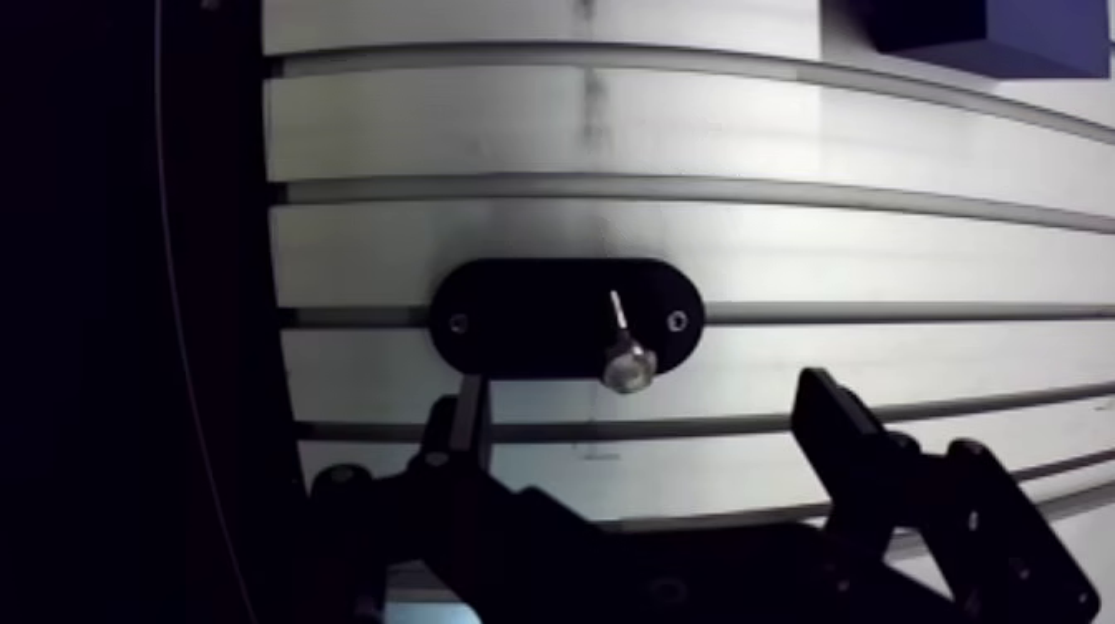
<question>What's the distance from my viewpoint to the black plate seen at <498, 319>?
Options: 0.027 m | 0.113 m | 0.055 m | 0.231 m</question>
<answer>0.231 m</answer>
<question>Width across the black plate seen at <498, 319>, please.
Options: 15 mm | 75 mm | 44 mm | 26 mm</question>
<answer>44 mm</answer>
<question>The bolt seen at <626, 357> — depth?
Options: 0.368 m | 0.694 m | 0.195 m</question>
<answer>0.195 m</answer>
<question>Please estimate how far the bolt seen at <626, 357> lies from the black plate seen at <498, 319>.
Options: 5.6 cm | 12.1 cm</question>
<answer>5.6 cm</answer>
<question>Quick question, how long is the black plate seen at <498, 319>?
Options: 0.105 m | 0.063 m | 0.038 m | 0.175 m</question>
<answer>0.105 m</answer>
